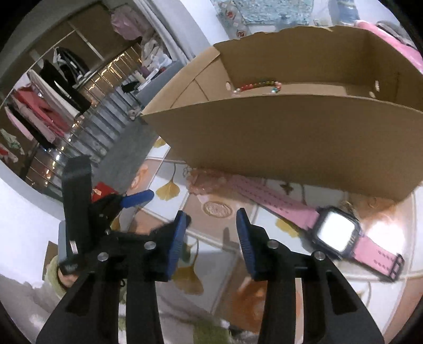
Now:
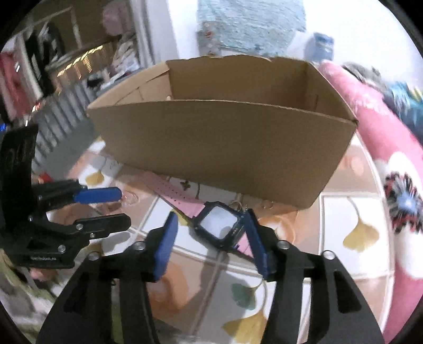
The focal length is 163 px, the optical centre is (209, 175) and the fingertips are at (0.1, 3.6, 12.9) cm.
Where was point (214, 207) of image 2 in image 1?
[328, 214]
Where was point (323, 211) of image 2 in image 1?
[414, 203]
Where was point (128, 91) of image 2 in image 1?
[186, 84]
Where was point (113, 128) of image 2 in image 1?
[179, 131]
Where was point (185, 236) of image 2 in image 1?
[297, 248]
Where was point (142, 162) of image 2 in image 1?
[220, 164]
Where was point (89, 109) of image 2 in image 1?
[144, 115]
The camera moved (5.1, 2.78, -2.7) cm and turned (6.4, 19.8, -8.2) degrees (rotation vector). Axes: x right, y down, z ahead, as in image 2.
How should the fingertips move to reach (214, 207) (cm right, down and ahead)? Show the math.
Match in image 1: (328, 214)
Lens distortion: too large to triangulate
Depth by eye ≈ 16.4 cm
Right of the camera = (x − centre x) × depth ÷ focal length = (214 − 209) × 16.4 ÷ 163 = 0.5 cm
Down from the camera = (y − centre y) × depth ÷ focal length = (207 − 175) × 16.4 ÷ 163 = 3.2 cm
Offset = (right, down, depth) − fingertips = (0.5, 3.2, 16.4) − (0.1, 3.6, 12.9) = (0.4, -0.4, 3.5) cm
Would the fingertips close on that exact spot? no
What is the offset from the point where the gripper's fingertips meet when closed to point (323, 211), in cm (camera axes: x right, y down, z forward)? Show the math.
Match in image 1: (414, 203)
Lens distortion: too large to triangulate
Depth by eye ≈ 14.5 cm
Right of the camera ≈ 12.6 cm
Down from the camera ≈ 4.0 cm
Offset = (right, down, depth) − fingertips = (12.6, 4.0, 14.5) − (0.1, 3.6, 12.9) = (12.5, 0.4, 1.6) cm
Would the fingertips close on that exact spot? no
